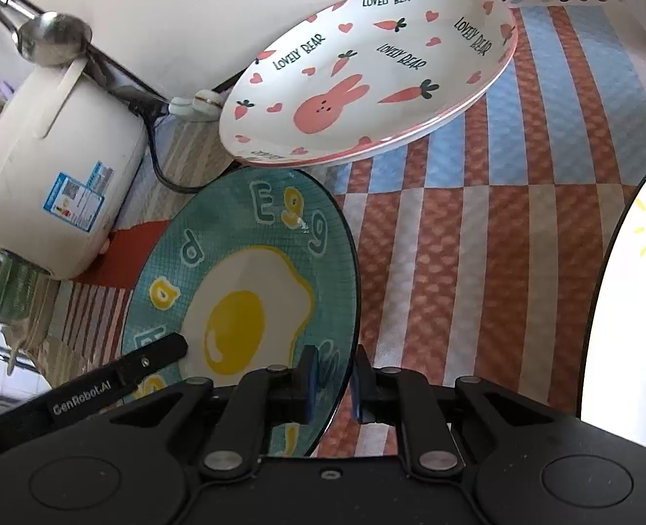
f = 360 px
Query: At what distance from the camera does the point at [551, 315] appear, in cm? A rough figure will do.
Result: Approximately 12 cm.
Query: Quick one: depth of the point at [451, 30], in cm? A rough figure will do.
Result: Approximately 20 cm.
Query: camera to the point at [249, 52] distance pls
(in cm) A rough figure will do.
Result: Approximately 31 cm.
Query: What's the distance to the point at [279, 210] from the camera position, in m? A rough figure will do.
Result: Approximately 0.19 m.
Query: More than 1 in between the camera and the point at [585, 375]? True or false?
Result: True.
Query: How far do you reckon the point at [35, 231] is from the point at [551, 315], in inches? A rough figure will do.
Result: Approximately 18 in.
